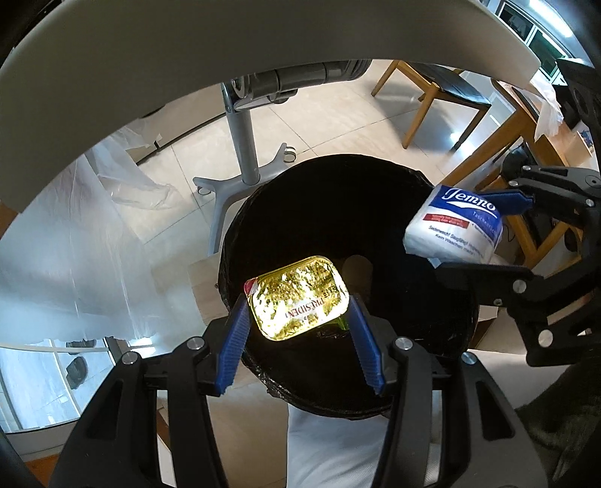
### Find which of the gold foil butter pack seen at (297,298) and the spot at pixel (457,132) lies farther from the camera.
It's the spot at pixel (457,132).

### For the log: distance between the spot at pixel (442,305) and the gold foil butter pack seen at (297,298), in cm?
Best guess: 17.1 cm.

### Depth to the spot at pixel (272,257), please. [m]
0.223 m from the camera.

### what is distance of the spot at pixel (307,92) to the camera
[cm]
It's about 121.8 cm away.

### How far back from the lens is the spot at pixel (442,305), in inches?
7.7 in or so.

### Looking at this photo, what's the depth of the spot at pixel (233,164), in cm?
Approximately 98.2 cm.

